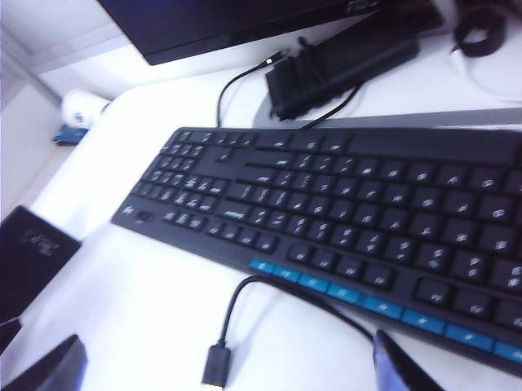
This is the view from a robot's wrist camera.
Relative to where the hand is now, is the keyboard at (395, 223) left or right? right
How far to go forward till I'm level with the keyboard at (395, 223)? 13.1 cm
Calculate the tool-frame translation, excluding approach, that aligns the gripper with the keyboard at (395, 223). 8.9 cm to the right / 5.8 cm down
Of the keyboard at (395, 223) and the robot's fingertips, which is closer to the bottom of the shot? the robot's fingertips
